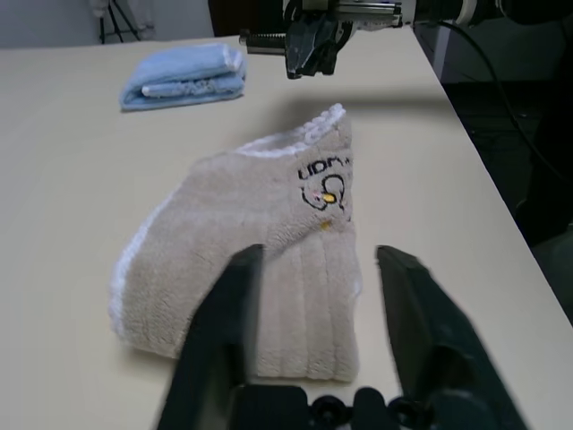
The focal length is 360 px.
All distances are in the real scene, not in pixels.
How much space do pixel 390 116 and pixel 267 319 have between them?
33.9 cm

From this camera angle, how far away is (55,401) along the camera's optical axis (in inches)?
7.73

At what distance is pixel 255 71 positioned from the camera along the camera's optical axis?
0.57 meters

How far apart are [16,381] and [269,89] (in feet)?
1.45

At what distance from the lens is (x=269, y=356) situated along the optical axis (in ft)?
0.62

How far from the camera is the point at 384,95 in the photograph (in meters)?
0.49

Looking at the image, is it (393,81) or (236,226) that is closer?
(236,226)

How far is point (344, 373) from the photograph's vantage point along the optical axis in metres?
0.19

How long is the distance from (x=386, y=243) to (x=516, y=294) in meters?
0.09

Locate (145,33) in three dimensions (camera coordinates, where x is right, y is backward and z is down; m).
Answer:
(-0.802, -2.010, -1.063)

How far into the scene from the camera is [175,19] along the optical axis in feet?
6.50

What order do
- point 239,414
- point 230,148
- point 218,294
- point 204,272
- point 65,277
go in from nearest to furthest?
point 239,414, point 218,294, point 204,272, point 65,277, point 230,148

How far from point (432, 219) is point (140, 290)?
0.23 meters

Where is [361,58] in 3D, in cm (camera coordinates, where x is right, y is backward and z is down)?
(12.7, -59.1, -26.9)

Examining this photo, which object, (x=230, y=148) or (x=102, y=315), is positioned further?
(x=230, y=148)

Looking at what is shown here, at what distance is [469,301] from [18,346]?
0.962 feet

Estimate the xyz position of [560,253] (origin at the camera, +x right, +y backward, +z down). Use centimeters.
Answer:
(34.0, -43.5, 4.3)

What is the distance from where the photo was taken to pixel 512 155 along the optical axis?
1.55m

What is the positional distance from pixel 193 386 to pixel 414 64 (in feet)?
1.98

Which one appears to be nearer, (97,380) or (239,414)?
(239,414)

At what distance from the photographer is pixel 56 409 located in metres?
0.19

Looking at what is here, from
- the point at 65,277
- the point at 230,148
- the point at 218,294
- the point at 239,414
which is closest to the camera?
the point at 239,414

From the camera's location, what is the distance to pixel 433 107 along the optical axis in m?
0.45
